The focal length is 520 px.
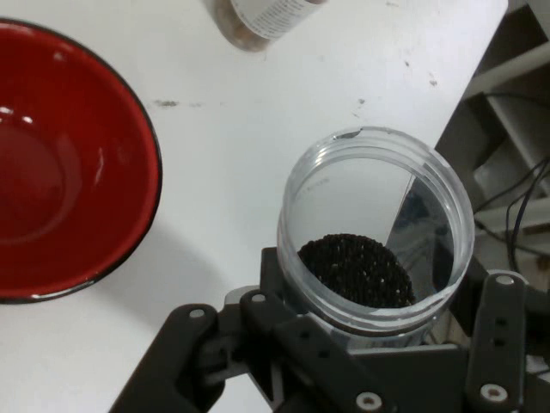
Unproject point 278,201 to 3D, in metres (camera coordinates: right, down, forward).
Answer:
(0.002, -0.004, 0.443)

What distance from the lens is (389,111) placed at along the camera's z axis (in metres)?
0.55

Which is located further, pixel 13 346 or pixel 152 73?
pixel 152 73

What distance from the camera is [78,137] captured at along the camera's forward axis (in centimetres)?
33.3

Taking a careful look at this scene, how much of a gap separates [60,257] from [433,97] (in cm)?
46.0

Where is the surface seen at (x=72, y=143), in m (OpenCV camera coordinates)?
(-0.129, -0.040, 0.334)

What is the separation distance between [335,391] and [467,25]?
688mm

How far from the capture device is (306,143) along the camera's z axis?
47.5cm

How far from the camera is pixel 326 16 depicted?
52.5 centimetres

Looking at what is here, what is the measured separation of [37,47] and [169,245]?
0.15 metres

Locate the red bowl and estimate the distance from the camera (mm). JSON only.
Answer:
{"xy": [59, 163], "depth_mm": 333}

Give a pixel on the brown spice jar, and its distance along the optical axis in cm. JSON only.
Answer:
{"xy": [258, 21], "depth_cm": 41.4}

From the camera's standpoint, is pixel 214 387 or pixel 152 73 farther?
pixel 152 73

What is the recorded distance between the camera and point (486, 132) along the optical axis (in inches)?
63.88

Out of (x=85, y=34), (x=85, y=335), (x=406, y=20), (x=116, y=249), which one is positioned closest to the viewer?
(x=116, y=249)

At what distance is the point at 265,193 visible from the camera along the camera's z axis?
17.18 inches

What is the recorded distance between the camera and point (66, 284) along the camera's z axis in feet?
0.90

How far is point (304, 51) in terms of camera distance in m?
0.50

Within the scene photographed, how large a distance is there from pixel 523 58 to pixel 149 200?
42.64 inches
